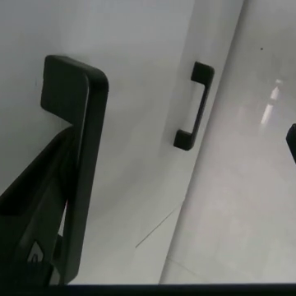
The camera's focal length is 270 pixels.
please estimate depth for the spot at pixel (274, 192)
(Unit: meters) 0.477 meters or so.
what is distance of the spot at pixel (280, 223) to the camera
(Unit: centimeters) Roughly 47.9 centimeters.
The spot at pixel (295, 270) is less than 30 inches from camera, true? Yes.
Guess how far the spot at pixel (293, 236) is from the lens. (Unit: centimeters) Somewhere near 46.8 centimeters.
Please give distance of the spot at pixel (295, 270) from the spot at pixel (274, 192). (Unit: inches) Just about 6.0 inches.
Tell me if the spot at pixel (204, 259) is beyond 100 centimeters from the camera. No.
